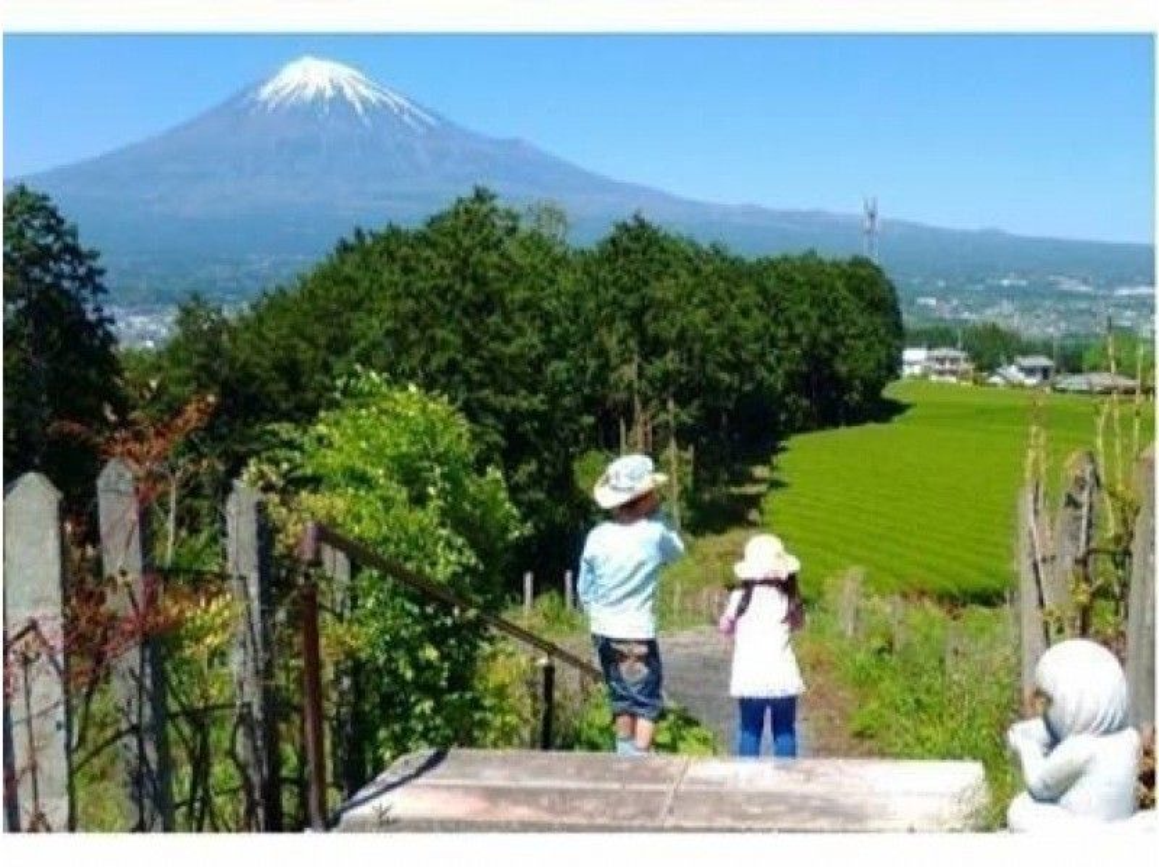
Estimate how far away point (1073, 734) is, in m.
2.75
